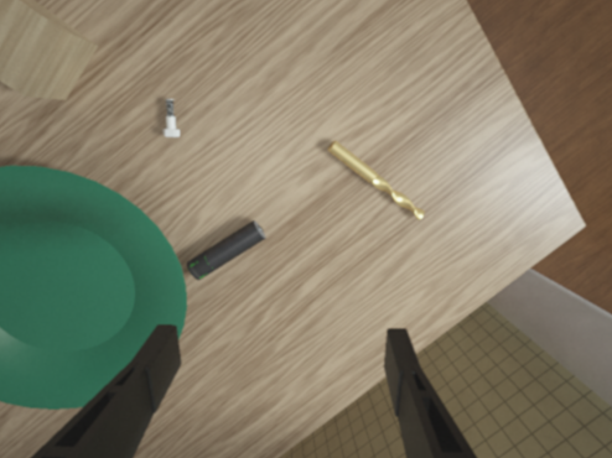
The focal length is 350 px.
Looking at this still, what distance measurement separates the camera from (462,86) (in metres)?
0.22

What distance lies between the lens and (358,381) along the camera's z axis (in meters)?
0.28

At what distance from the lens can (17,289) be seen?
22.4cm

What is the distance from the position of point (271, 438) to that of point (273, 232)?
17.0 cm

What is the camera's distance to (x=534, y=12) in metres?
0.99

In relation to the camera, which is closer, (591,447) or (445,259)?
(445,259)

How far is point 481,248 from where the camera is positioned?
0.838 feet

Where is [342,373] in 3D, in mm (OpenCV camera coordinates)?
(28, 110, 275)

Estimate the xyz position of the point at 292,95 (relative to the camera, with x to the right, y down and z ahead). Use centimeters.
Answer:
(-0.8, -8.0, 21.1)

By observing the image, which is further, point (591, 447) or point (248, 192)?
point (591, 447)

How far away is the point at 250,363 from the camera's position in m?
0.26

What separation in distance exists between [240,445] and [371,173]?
231mm

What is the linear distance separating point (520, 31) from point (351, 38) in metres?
1.10

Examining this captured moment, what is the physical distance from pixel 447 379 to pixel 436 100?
0.59m

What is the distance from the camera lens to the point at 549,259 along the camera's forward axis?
1243 millimetres

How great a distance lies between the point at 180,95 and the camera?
0.671ft
